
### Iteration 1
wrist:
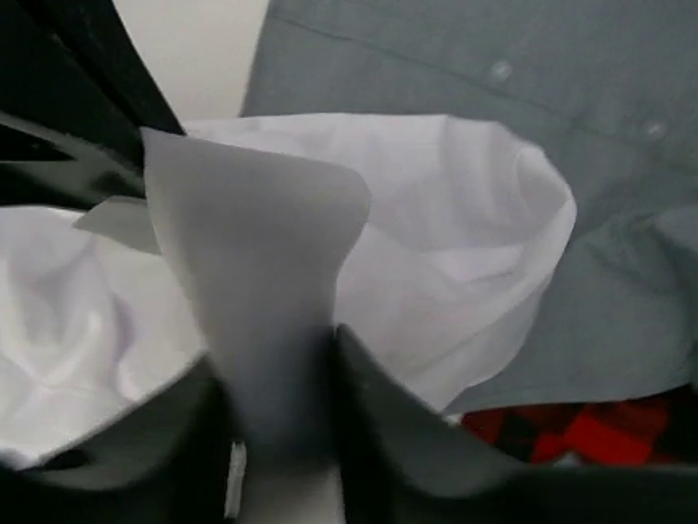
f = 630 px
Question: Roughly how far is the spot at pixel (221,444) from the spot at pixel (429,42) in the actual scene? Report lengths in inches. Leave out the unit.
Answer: 12.7

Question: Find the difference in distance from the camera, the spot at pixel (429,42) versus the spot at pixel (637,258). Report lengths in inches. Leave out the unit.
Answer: 2.4

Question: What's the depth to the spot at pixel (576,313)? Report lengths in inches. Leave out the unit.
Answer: 13.2

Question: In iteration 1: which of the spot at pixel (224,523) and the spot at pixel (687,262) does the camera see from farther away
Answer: spot at pixel (687,262)

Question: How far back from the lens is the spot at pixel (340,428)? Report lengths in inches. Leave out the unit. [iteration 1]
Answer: 4.9


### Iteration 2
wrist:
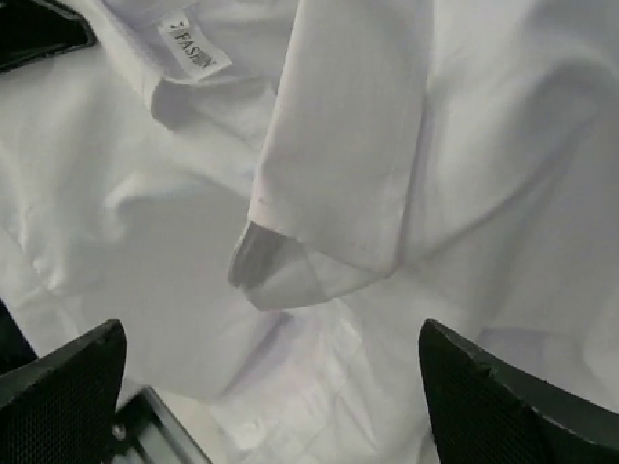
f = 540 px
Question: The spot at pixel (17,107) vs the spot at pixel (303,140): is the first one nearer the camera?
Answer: No.

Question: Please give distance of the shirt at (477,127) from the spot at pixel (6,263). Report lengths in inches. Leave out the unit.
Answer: 10.5

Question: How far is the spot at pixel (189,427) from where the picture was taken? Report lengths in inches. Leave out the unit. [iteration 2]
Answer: 19.4

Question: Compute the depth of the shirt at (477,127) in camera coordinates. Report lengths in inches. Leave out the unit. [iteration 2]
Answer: 7.5

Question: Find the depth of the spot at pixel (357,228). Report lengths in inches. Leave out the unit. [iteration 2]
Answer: 7.3

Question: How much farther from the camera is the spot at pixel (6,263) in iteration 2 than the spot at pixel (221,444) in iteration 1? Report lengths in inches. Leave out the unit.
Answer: 7.9

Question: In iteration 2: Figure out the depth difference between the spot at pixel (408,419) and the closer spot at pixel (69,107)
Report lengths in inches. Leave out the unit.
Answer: 5.8

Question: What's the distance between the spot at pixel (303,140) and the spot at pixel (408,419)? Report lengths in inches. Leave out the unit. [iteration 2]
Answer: 11.3

